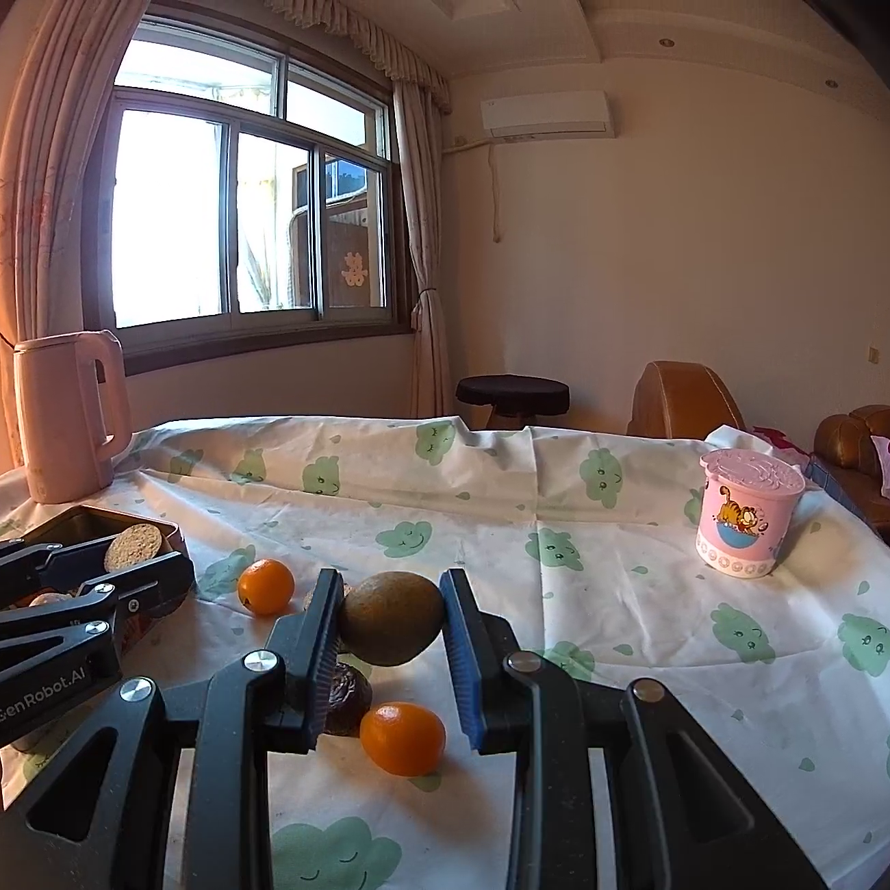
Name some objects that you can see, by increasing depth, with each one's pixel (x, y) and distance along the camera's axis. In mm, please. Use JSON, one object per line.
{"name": "orange tangerine", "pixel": [404, 739], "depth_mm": 145}
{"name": "orange tangerine", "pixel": [265, 587], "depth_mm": 253}
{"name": "pink electric kettle", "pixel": [73, 409], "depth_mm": 422}
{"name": "brown leather chair", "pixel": [671, 399], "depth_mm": 1062}
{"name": "beige curtain", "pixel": [417, 115], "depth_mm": 1807}
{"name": "black round stool", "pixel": [515, 401], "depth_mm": 1969}

